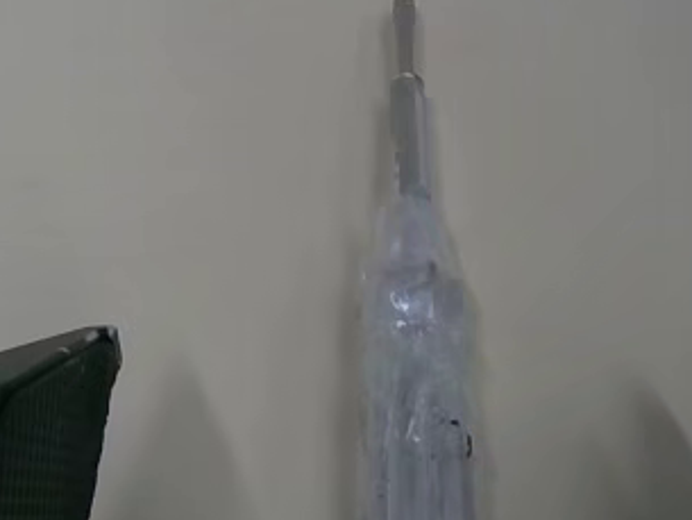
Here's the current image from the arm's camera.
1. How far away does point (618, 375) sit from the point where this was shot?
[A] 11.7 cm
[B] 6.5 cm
A
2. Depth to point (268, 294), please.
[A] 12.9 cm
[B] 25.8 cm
A
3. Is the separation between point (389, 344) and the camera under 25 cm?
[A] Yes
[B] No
A
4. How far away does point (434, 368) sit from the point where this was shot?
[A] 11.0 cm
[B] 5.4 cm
A
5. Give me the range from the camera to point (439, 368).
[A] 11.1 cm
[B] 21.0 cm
A
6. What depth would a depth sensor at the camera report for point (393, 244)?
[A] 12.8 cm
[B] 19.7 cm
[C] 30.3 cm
A
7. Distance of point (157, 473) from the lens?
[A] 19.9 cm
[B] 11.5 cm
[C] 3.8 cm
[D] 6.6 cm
B
